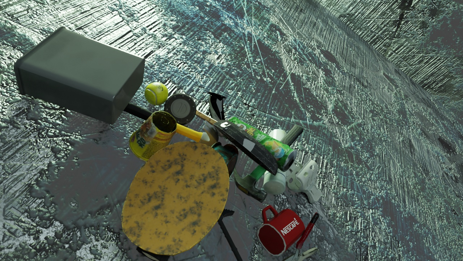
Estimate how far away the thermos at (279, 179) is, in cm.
104.9
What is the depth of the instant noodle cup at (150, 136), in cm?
82.5
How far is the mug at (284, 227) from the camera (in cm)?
87.8
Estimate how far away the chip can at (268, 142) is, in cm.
95.9
